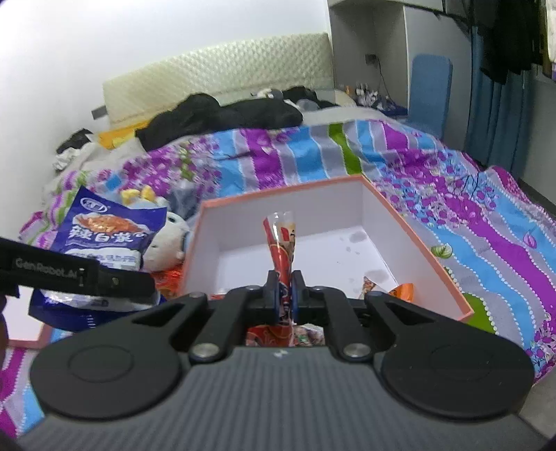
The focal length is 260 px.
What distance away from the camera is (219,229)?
0.493m

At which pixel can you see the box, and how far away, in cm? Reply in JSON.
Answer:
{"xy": [400, 222], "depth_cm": 34.3}

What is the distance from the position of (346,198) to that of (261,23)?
182.3cm

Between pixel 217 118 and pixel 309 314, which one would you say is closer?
pixel 309 314

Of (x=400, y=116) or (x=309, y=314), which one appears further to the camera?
(x=400, y=116)

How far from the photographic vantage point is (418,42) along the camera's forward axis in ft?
4.372

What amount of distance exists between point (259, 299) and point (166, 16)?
222.2 centimetres

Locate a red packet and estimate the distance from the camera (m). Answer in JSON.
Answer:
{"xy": [282, 250], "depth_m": 0.141}

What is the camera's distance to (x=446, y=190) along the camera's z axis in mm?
556

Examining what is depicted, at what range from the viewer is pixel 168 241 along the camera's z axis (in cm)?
44.4

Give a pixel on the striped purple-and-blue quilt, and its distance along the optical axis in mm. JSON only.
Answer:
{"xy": [452, 208], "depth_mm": 506}

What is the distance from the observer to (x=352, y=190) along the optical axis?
0.484m

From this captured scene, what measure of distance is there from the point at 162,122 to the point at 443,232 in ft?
3.513

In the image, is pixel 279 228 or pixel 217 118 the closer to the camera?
pixel 279 228

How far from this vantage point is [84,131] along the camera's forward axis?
5.513 ft

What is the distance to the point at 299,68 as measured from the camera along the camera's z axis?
174.4 cm

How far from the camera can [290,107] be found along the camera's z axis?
0.974m

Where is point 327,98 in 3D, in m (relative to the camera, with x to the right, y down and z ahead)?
(0.288, -0.751, 1.515)

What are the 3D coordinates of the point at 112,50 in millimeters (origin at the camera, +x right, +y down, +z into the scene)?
(-1373, -1339, 1420)

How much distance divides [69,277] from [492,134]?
246.7 centimetres
